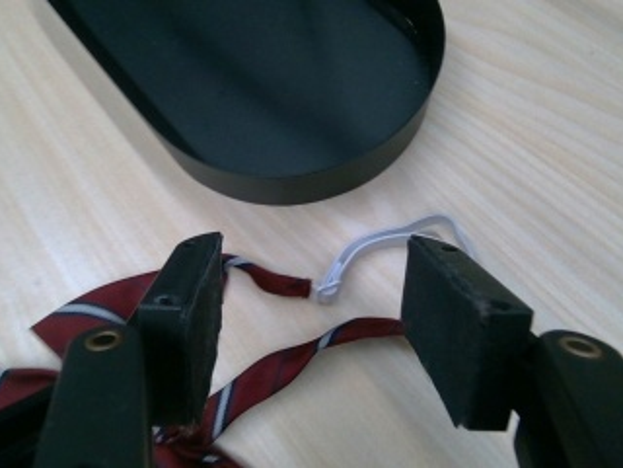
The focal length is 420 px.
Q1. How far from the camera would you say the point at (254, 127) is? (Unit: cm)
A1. About 22.2cm.

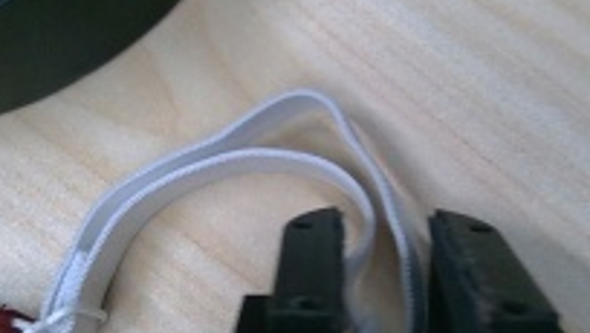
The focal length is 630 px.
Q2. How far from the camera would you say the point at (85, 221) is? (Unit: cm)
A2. About 12.3cm.

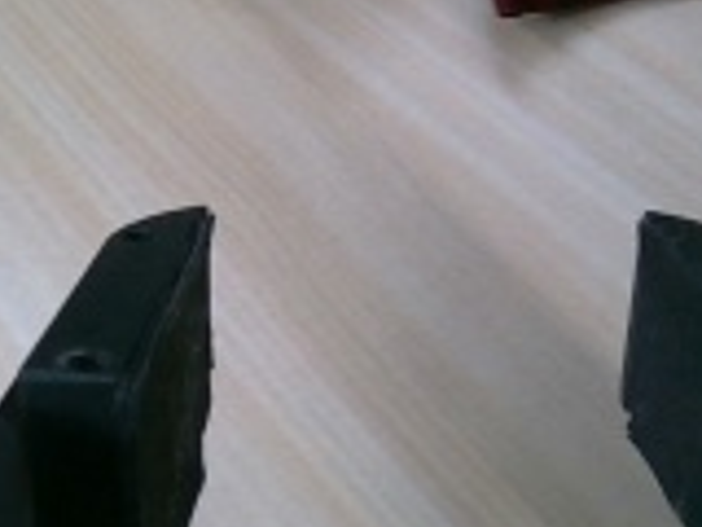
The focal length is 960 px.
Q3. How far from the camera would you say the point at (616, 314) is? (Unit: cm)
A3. About 16.0cm.

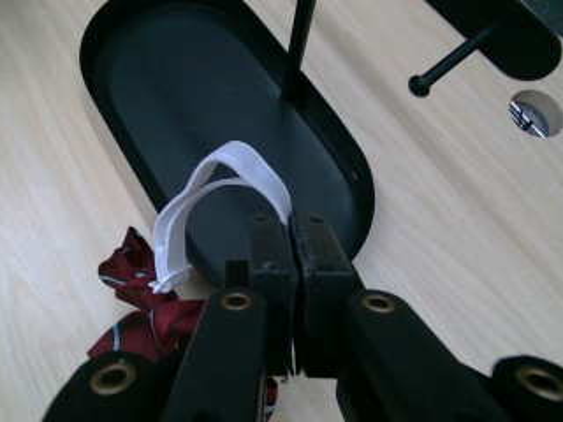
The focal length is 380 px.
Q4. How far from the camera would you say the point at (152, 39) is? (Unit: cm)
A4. About 33.9cm.

